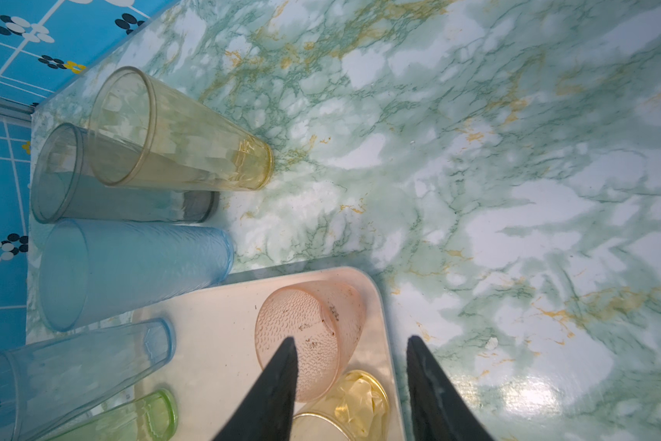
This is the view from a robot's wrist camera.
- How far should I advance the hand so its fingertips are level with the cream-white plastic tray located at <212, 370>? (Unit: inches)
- 5.4 inches
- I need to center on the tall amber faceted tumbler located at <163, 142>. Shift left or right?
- left
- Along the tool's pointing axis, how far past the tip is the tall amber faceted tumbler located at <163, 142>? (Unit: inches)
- 5.0 inches
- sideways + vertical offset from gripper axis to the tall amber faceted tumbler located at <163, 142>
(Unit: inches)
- left 5.3 inches and up 1.5 inches
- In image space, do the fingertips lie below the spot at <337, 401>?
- no
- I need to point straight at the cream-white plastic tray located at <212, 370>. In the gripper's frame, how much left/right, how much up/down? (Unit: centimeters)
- left 16.8 centimeters and down 23.0 centimeters
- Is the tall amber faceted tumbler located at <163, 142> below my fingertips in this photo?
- no
